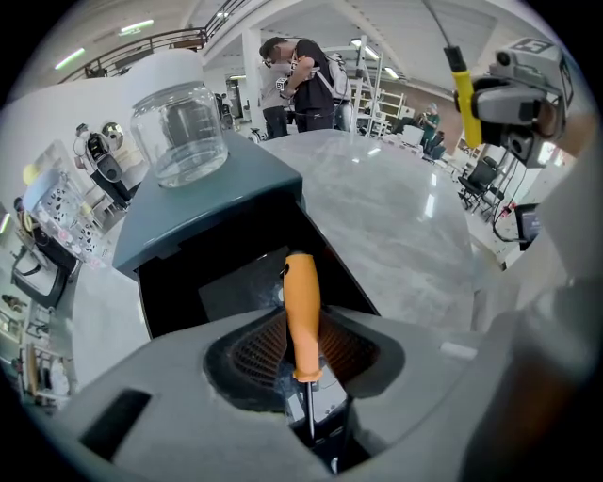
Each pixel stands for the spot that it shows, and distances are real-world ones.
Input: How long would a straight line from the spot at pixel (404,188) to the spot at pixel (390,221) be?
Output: The spot at pixel (404,188) and the spot at pixel (390,221) are 5.9 inches apart.
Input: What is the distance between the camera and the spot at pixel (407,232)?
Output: The camera depth at the spot at pixel (407,232) is 7.8 inches.
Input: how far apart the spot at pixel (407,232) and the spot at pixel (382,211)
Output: Taking depth into account, the spot at pixel (407,232) and the spot at pixel (382,211) are 2.2 inches apart.
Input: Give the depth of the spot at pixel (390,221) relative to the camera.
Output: The spot at pixel (390,221) lies at roughly 8.4 inches from the camera.
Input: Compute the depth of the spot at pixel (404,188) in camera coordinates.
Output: The spot at pixel (404,188) is at a depth of 11.2 inches.
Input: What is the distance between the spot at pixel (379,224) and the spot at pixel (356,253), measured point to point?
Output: The actual distance between the spot at pixel (379,224) and the spot at pixel (356,253) is close to 2.9 inches.
